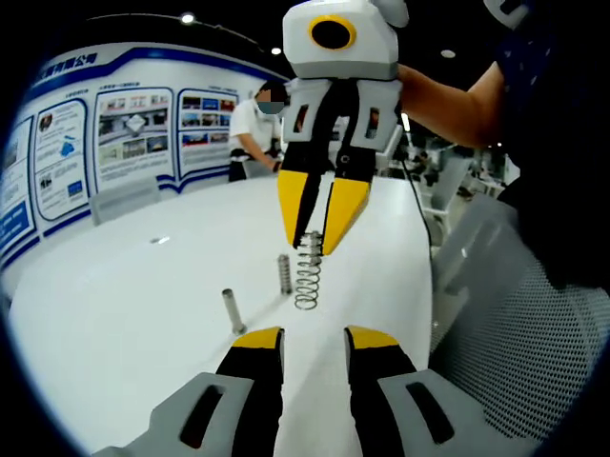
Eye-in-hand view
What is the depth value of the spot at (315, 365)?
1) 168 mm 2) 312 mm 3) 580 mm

1

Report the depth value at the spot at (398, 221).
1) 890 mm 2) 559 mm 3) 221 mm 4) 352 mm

2

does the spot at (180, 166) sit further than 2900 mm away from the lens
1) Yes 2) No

2

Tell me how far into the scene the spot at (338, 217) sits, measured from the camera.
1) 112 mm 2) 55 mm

1

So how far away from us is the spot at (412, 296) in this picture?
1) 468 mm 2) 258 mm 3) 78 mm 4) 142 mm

2

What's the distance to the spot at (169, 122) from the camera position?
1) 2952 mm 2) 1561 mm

2

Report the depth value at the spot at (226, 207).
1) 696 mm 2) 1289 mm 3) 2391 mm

1

